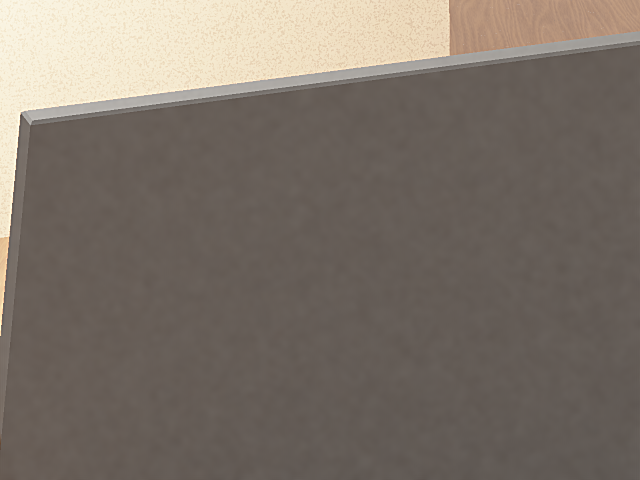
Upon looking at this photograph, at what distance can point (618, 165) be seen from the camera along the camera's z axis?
94.0 cm

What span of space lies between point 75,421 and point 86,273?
0.059 meters

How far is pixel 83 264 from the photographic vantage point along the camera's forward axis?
85.2 cm

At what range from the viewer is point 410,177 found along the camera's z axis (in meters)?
0.898

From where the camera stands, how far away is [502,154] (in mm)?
912

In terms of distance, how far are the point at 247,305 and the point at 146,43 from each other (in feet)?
2.014

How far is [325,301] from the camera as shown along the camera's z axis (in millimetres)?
910

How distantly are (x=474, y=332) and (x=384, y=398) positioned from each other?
39 millimetres

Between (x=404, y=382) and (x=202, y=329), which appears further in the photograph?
(x=404, y=382)

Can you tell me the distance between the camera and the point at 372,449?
960 millimetres

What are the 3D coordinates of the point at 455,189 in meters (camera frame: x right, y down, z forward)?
(0.046, -0.017, 0.910)

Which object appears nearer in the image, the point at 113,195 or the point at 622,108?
the point at 113,195

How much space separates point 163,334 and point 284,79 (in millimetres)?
95

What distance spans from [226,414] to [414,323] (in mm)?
74

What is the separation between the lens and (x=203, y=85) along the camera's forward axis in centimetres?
151.1

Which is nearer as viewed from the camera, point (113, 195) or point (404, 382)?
point (113, 195)

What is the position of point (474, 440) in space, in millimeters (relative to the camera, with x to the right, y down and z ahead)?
(56, 73, 983)

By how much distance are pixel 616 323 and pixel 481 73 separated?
0.141 meters

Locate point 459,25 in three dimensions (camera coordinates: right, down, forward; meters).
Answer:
(0.107, -0.164, 2.060)

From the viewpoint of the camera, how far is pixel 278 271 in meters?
0.893

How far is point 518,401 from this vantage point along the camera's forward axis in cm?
98.3
